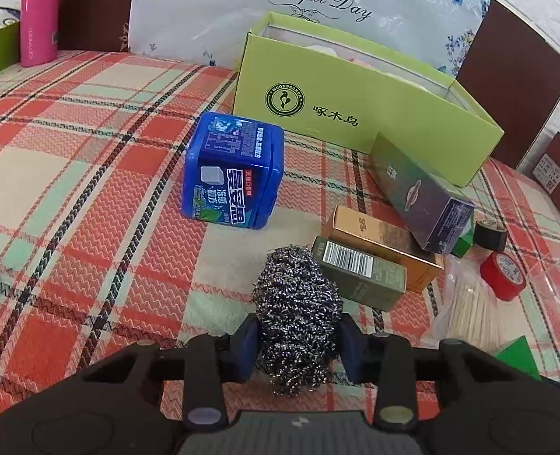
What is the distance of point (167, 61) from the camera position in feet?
1.278

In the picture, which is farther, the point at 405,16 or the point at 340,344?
the point at 405,16

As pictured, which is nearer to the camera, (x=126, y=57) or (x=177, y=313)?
(x=177, y=313)

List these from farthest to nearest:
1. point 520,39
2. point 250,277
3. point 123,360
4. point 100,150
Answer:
point 520,39
point 100,150
point 250,277
point 123,360

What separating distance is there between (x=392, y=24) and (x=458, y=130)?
194 millimetres

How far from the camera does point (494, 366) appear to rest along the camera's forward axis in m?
0.071

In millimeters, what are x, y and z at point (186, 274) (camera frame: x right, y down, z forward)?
(-54, 27, 181)

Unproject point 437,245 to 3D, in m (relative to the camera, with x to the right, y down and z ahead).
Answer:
(0.099, 0.010, 0.187)

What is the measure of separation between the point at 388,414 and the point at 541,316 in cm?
29.8

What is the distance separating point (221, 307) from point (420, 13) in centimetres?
43.8

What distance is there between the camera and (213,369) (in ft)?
0.261

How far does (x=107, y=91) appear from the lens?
298mm

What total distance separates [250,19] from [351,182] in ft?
0.924

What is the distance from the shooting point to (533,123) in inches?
16.62

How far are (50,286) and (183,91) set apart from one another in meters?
0.255

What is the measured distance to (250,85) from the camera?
0.924 ft

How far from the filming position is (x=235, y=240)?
20.8 centimetres

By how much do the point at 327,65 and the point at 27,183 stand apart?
0.265 metres

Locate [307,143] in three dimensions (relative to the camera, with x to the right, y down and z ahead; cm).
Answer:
(2.6, -8.2, 30.8)

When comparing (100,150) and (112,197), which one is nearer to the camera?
(112,197)

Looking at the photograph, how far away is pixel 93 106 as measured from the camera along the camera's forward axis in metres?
0.273

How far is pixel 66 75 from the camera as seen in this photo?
31.2 cm

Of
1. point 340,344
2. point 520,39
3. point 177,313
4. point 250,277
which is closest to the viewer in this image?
point 340,344
